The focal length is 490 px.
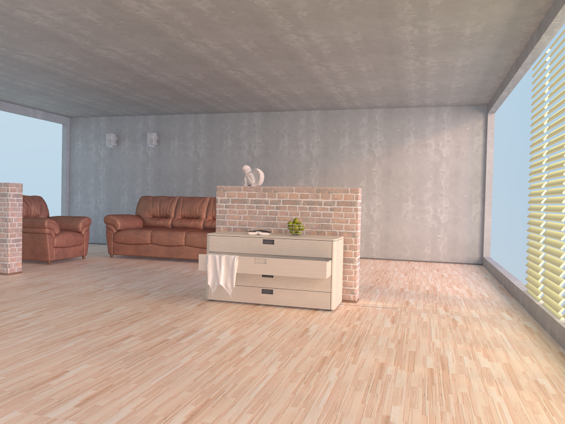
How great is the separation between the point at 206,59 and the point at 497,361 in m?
4.19

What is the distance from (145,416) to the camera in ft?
6.75

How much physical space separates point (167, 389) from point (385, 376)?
1.13 m

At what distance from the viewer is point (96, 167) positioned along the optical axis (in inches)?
375

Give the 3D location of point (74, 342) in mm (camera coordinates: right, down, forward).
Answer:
(-1311, 820, 3088)

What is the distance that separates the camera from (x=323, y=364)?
2.77 metres

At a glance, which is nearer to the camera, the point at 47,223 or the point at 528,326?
the point at 528,326

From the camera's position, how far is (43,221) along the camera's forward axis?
6427 mm

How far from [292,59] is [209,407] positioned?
161 inches

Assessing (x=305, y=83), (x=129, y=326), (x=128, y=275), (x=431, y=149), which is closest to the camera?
(x=129, y=326)

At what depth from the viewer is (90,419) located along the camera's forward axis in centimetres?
202

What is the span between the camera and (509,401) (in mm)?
2309

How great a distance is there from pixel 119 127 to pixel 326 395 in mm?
8166

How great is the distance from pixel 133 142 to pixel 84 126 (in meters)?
1.14

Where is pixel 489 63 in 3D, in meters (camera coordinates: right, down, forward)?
(2.25, -1.62, 5.34)

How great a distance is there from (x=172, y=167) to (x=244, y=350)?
655 centimetres

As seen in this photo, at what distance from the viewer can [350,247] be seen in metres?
4.51

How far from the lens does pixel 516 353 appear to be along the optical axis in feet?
10.0

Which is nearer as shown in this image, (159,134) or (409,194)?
(409,194)

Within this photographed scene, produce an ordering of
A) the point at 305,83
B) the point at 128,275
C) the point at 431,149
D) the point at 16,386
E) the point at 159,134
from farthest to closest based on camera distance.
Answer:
the point at 159,134 > the point at 431,149 > the point at 305,83 > the point at 128,275 > the point at 16,386

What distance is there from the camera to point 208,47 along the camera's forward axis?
16.4ft

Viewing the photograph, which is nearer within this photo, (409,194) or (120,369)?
(120,369)

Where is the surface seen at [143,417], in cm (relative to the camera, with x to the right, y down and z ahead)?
(-58, 86, 204)
